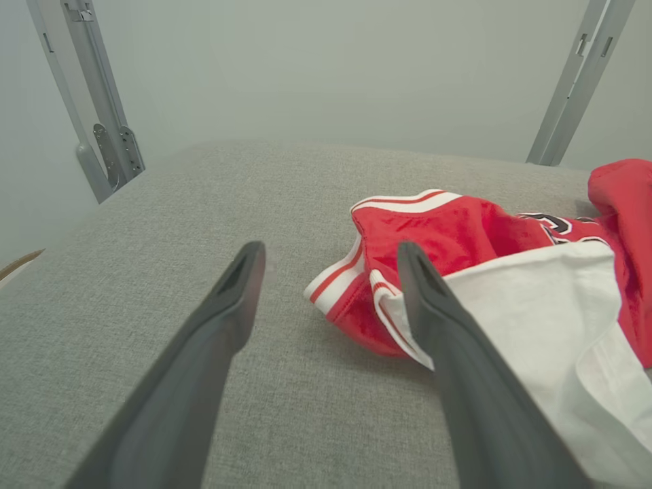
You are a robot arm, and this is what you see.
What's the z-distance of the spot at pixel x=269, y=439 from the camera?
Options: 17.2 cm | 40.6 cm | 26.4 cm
17.2 cm

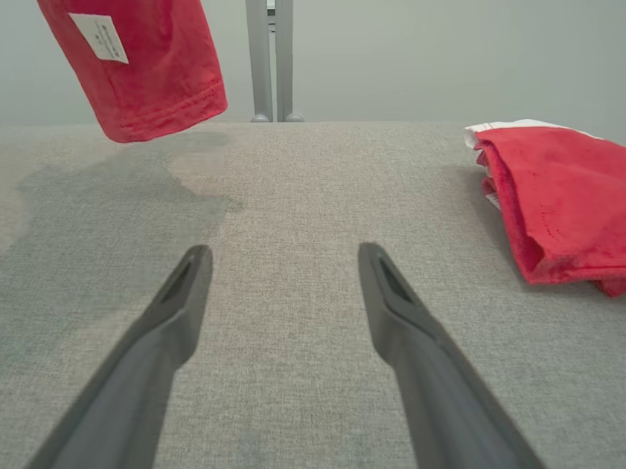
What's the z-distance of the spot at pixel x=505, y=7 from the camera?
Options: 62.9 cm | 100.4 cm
62.9 cm

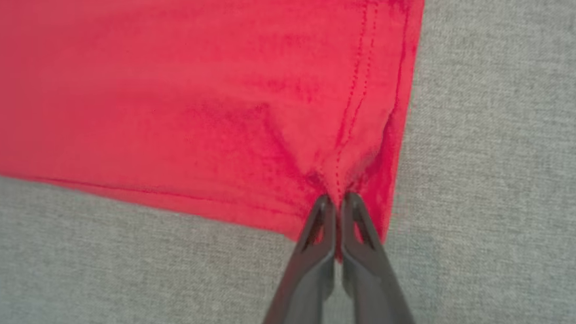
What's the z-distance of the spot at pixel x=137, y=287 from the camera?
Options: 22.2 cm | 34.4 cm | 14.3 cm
14.3 cm

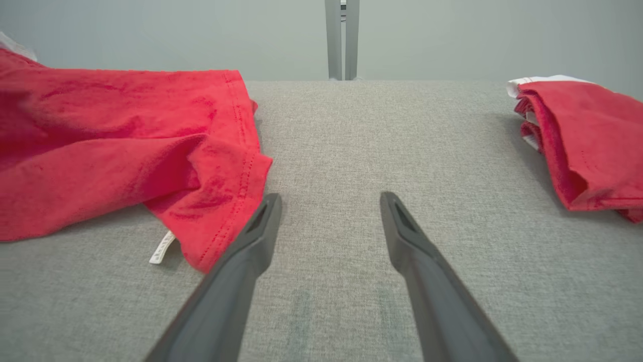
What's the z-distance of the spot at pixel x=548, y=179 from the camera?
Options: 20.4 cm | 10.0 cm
20.4 cm

